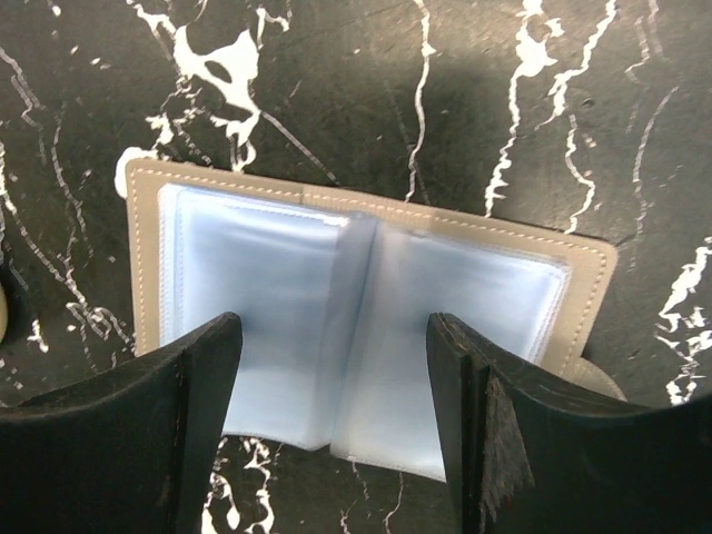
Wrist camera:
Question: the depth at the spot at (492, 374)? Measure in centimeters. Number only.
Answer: 8.9

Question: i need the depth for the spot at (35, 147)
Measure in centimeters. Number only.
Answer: 15.7

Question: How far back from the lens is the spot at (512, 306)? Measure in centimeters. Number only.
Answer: 14.9

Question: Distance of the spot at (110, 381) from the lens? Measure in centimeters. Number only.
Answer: 8.4

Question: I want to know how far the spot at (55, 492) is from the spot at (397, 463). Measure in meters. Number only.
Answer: 0.137

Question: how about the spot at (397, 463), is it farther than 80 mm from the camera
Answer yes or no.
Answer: Yes.

